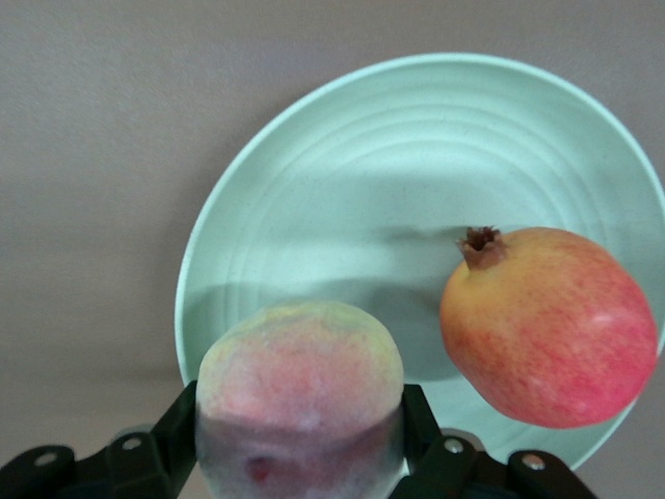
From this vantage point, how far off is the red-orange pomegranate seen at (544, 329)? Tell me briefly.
The red-orange pomegranate seen at (544, 329) is at a depth of 13.6 cm.
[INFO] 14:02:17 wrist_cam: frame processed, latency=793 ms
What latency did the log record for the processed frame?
The log recorded a latency of 793 ms.
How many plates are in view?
There is one plate in view.
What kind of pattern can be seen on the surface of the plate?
The plate has concentric circular ridges on its surface.
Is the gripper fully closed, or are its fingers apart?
The gripper's fingers are apart, with a fruit between them.
